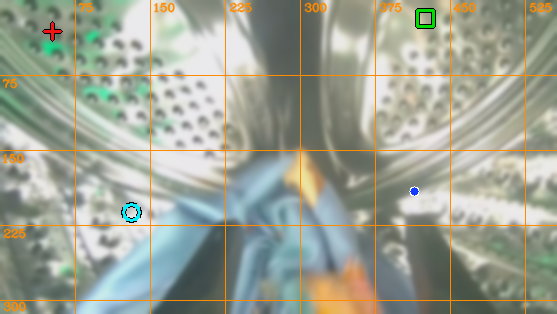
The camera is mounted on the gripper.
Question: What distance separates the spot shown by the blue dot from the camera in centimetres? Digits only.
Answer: 36.4

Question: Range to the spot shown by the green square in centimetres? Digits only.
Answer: 30.6

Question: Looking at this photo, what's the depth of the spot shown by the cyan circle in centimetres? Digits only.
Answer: 35.7

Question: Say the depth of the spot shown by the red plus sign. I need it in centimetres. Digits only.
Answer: 33.7

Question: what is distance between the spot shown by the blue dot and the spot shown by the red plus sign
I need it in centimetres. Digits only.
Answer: 32.6

